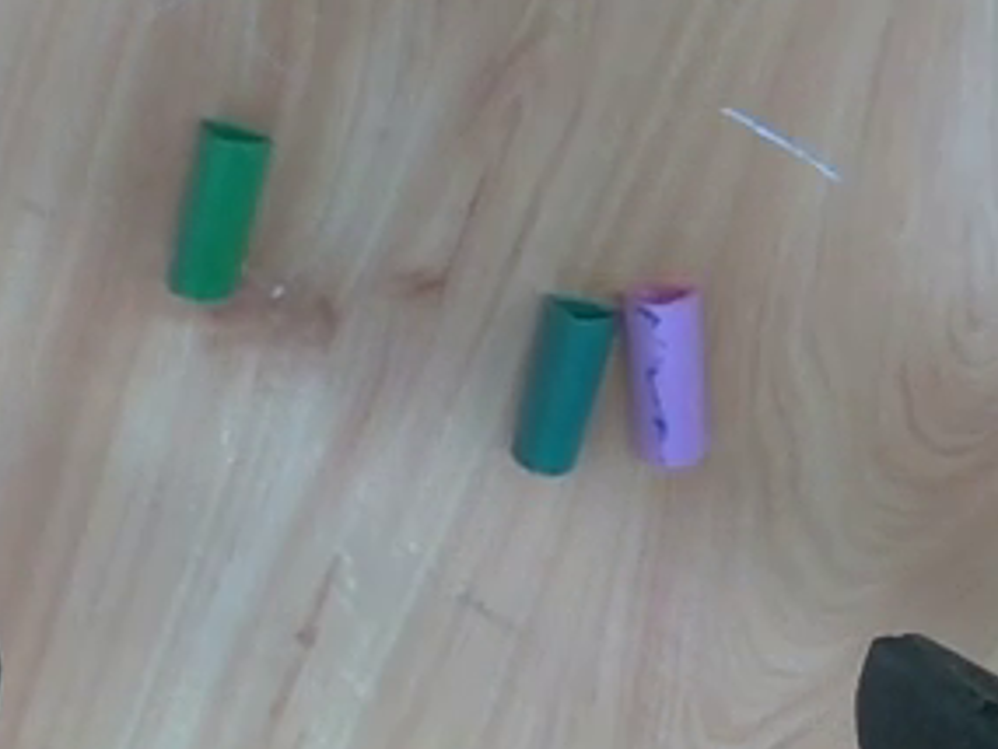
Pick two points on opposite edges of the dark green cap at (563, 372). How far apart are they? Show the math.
Real size ≈ 3.2 cm
Edge pixels: (535, 474), (585, 299)
Size in the image = √((585 - 535)² + (474 - 299)²) = 182 px
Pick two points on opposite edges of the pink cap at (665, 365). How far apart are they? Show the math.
Real size ≈ 3.1 cm
Edge pixels: (661, 292), (671, 471)
Size in the image = √((671 - 661)² + (471 - 292)²) = 179 px
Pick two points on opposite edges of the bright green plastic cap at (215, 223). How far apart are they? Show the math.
Real size ≈ 3.3 cm
Edge pixels: (195, 303), (241, 123)
Size in the image = √((241 - 195)² + (303 - 123)²) = 186 px
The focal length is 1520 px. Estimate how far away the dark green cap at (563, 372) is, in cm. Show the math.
Distance = focal length · real size / size in the image = 1520 · 3.2 / 182 = 26.7 cm
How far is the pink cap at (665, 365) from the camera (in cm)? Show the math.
Distance = focal length · real size / size in the image = 1520 · 3.1 / 179 = 26.3 cm
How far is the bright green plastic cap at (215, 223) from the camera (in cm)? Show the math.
Distance = focal length · real size / size in the image = 1520 · 3.3 / 186 = 27.0 cm
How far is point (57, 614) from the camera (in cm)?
30.8
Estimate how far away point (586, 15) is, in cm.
24.8
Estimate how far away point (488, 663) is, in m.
0.296
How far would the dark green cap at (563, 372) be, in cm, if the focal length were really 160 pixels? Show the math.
Distance = focal length · real size / size in the image = 160 · 3.2 / 182 = 2.8 cm
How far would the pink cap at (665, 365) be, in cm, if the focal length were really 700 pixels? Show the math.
Distance = focal length · real size / size in the image = 700 · 3.1 / 179 = 12.1 cm
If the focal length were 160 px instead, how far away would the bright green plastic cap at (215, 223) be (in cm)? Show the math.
Distance = focal length · real size / size in the image = 160 · 3.3 / 186 = 2.8 cm
